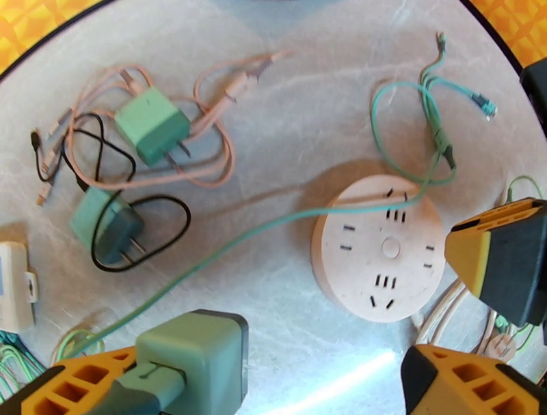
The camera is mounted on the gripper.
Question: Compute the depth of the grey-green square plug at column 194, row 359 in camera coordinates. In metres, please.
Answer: 0.068

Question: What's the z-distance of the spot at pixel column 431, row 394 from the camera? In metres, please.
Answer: 0.065

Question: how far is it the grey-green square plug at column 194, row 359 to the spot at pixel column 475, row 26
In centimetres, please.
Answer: 54.7

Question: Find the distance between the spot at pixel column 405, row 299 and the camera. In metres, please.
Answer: 0.177

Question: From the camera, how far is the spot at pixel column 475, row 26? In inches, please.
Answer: 11.4

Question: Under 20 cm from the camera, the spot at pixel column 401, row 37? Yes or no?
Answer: No.

